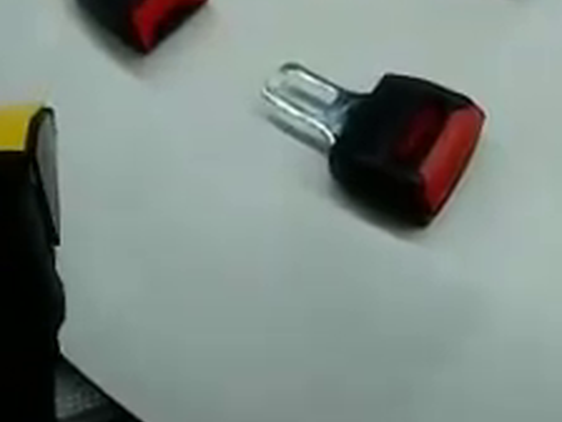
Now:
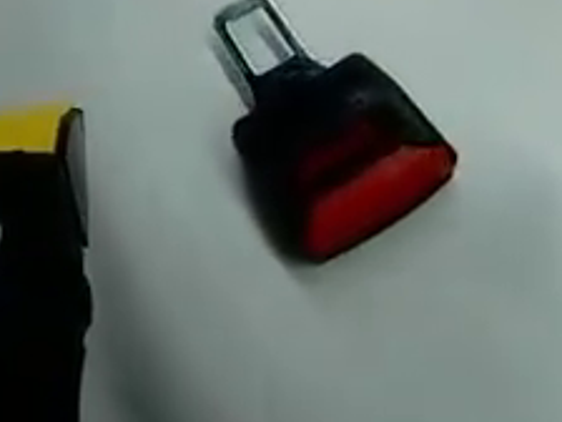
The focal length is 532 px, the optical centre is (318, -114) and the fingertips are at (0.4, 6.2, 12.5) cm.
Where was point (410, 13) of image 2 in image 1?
[389, 45]
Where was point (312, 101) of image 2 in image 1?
[379, 110]
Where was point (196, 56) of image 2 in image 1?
[252, 125]
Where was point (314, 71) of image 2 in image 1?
[362, 95]
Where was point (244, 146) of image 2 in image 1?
[338, 164]
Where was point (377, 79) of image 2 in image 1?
[412, 82]
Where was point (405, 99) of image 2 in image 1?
[437, 87]
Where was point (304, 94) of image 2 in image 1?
[369, 109]
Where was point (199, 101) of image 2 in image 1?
[272, 156]
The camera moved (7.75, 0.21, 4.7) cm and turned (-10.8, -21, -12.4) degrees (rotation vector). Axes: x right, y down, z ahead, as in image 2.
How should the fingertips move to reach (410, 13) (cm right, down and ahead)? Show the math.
Same point in image 1: (389, 45)
Lens distortion: small
With the camera's turn undone = (389, 45) rotated by (10.8, 21, 12.4) degrees = (569, -14)
Parallax in x = 569 − 410 = 159 px
Pixels from centre = 569 − 318 = 251 px
Depth = (focal length × move right − pixels from centre × move ahead) / parallax = (532 × 7.75 − 251 × 4.7) / 159 = (4123 − 1179.7) / 159 = 2943.3 / 159 = 18.5 cm
Right of the camera ≈ 3.3 cm
Down from the camera ≈ 4.6 cm
From the fingertips = (right, down, depth) − fingertips = (3.3, 4.6, 18.5) − (0.4, 6.2, 12.5) = (2.9, -1.6, 6.0) cm
Between the fingers? no
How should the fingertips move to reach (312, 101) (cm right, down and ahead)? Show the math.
Same point in image 1: (379, 110)
Lens distortion: significant, but it mostly cancels in the depth
With the camera's turn undone = (379, 110) rotated by (10.8, 21, 12.4) degrees = (539, 44)
Parallax in x = 539 − 312 = 227 px
Pixels from centre = 539 − 318 = 221 px
Depth = (focal length × move right − pixels from centre × move ahead) / parallax = (532 × 7.75 − 221 × 4.7) / 227 = (4123 − 1038.7) / 227 = 3084.3 / 227 = 13.6 cm
Right of the camera ≈ -0.2 cm
Down from the camera ≈ 5.9 cm
From the fingertips = (right, down, depth) − fingertips = (-0.2, 5.9, 13.6) − (0.4, 6.2, 12.5) = (-0.6, -0.3, 1.1) cm
Between the fingers? maybe
